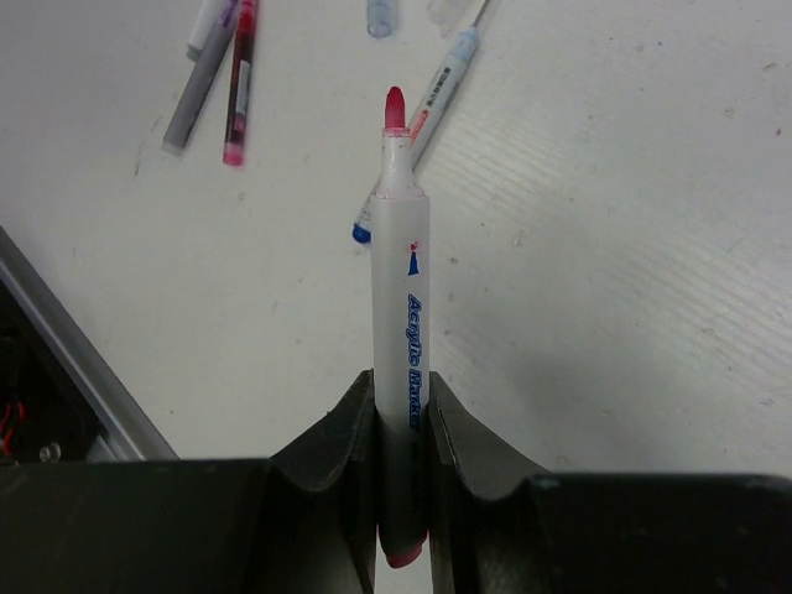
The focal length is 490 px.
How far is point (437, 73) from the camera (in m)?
0.216
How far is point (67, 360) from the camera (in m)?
0.326
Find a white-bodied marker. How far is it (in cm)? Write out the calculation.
Pixel: (402, 290)
Edge pixels: (373, 327), (428, 327)
Span in the image = 428 - 373 = 55 px
True span: about 1.2 cm
Depth = focal length * true span / span in the image = 490 * 1.2 / 55 = 10.7 cm
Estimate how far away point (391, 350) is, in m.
0.101
